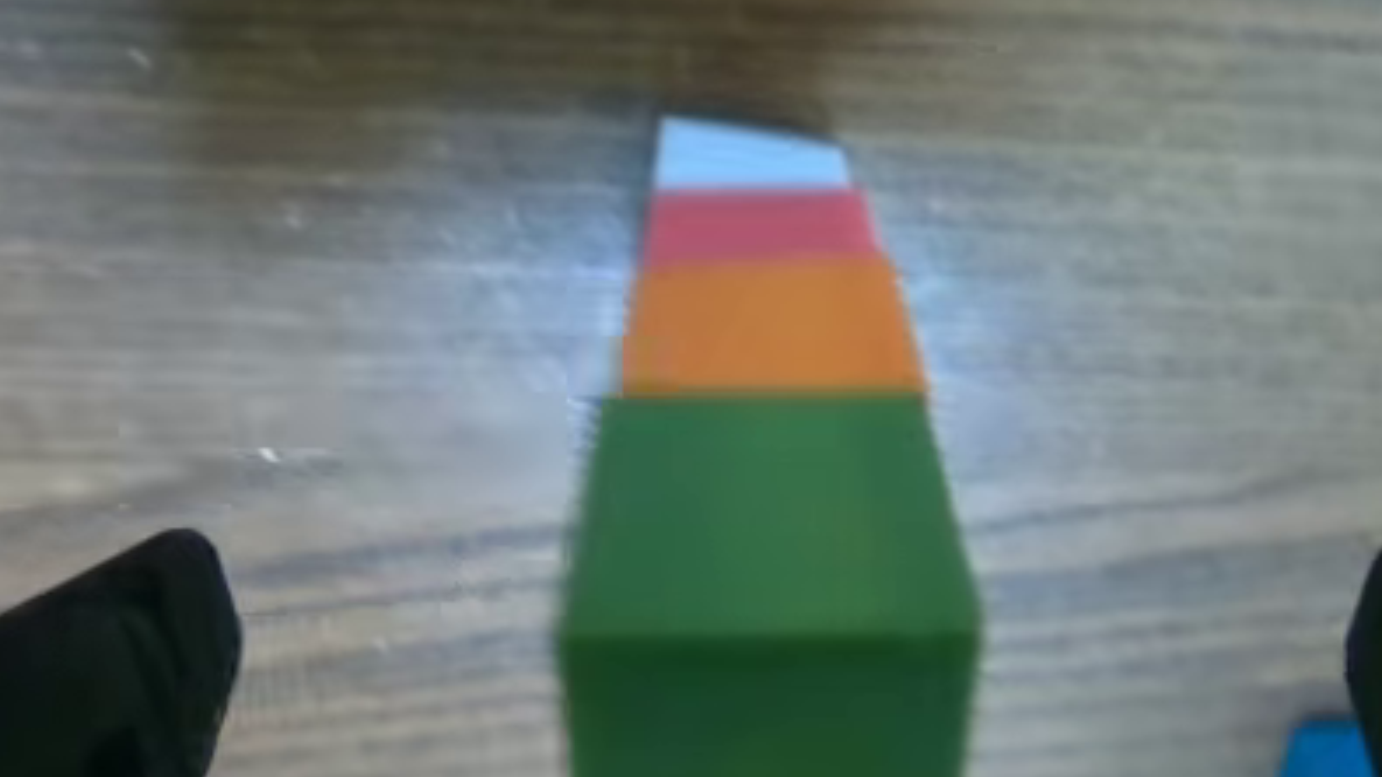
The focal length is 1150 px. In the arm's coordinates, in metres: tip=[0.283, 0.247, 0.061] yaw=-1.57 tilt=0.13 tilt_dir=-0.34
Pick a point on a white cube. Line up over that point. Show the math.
White cube: pixel (750, 155)
Spot straight below the gripper: (772, 265)
Offset right in the picture ~ -0.004 m
Offset up in the picture ~ 0.018 m
Picture right, in the arm's axes = (cos(yaw), sin(yaw)) = (cos(-1.57), sin(-1.57)) = (0.001, -1.000)
Picture up, in the arm's axes = (-sin(yaw), cos(yaw)) = (1.000, 0.001)
Move = offset right * picture right + offset up * picture up = -0.004 * (0.001, -1.000) + 0.018 * (1.000, 0.001) = (0.018, 0.004) m
Target = tip + move = (0.283, 0.247) + (0.018, 0.004) = (0.301, 0.251) m
Distance to move = sqrt(0.018**2 + 0.004**2) = 0.018 m
Already lined up (within 0.02 m)? 0.018 < 0.02, so yes
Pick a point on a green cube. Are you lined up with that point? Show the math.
Green cube: pixel (767, 589)
Spot straight below the gripper: (772, 265)
Offset right in the picture ~ -0.003 m
Offset up in the picture ~ 0.019 m, after correcting for the viewing angle (in raw pixels, the point is below the landing spot)
Picture right, in the arm's axes = (cos(yaw), sin(yaw)) = (cos(-1.57), sin(-1.57)) = (0.001, -1.000)
Picture up, in the arm's axes = (-sin(yaw), cos(yaw)) = (1.000, 0.001)
Move = offset right * picture right + offset up * picture up = -0.003 * (0.001, -1.000) + 0.019 * (1.000, 0.001) = (0.019, 0.003) m
Target = tip + move = (0.283, 0.247) + (0.019, 0.003) = (0.302, 0.250) m
Distance to move = sqrt(0.019**2 + 0.003**2) = 0.019 m
Lined up (within 0.02 m)? 0.019 < 0.02, so yes
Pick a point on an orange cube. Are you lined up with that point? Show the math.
Orange cube: pixel (774, 323)
Spot straight below the gripper: (772, 265)
Offset right in the picture ~ -0.002 m
Offset up in the picture ~ 0.022 m, after correcting for the viewing angle (in raw pixels, the point is below the landing spot)
Picture right, in the arm's axes = (cos(yaw), sin(yaw)) = (cos(-1.57), sin(-1.57)) = (0.001, -1.000)
Picture up, in the arm's axes = (-sin(yaw), cos(yaw)) = (1.000, 0.001)
Move = offset right * picture right + offset up * picture up = -0.002 * (0.001, -1.000) + 0.022 * (1.000, 0.001) = (0.022, 0.002) m
Target = tip + move = (0.283, 0.247) + (0.022, 0.002) = (0.305, 0.249) m
Distance to move = sqrt(0.022**2 + 0.002**2) = 0.022 m
Lined up (within 0.02 m)? 0.022 >= 0.02, so no
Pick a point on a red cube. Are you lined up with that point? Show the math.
Red cube: pixel (760, 229)
Spot straight below the gripper: (772, 265)
Offset right in the picture ~ -0.003 m
Offset up in the picture ~ 0.022 m
Picture right, in the arm's axes = (cos(yaw), sin(yaw)) = (cos(-1.57), sin(-1.57)) = (0.001, -1.000)
Picture up, in the arm's axes = (-sin(yaw), cos(yaw)) = (1.000, 0.001)
Move = offset right * picture right + offset up * picture up = -0.003 * (0.001, -1.000) + 0.022 * (1.000, 0.001) = (0.022, 0.003) m
Target = tip + move = (0.283, 0.247) + (0.022, 0.003) = (0.305, 0.250) m
Distance to move = sqrt(0.022**2 + 0.003**2) = 0.022 m
Lined up (within 0.02 m)? 0.022 >= 0.02, so no
